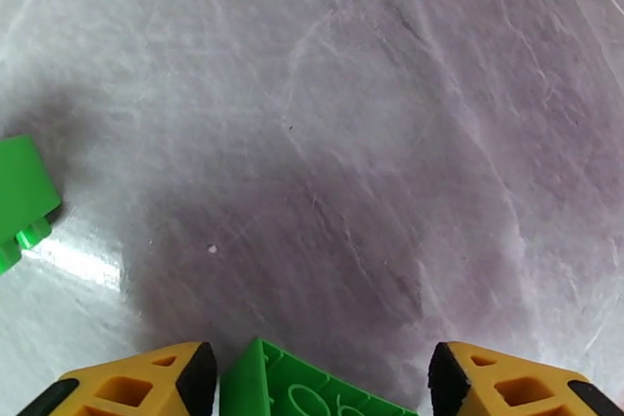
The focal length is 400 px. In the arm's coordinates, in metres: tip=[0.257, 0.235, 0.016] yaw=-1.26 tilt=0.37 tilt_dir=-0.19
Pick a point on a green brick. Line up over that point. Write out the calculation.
Green brick: pixel (279, 403)
Spot straight below the gripper: (328, 364)
Offset right in the image ≈ -0.013 m
Offset up in the image ≈ 0.000 m
Image right, in the arm's axes = (cos(yaw), sin(yaw)) = (cos(-1.26), sin(-1.26)) = (0.306, -0.952)
Image up, in the arm's axes = (-sin(yaw), cos(yaw)) = (0.952, 0.306)
Move = offset right × image right + offset up × image up = -0.013 × (0.306, -0.952) + 0.000 × (0.952, 0.306) = (-0.004, 0.012) m
Goal = tip + move = (0.257, 0.235) + (-0.004, 0.012) = (0.253, 0.247) m
Length of the move = √((-0.004)² + 0.012²) = 0.013 m
Lined up before moving (within 0.02 m)? 0.013 < 0.02, so yes
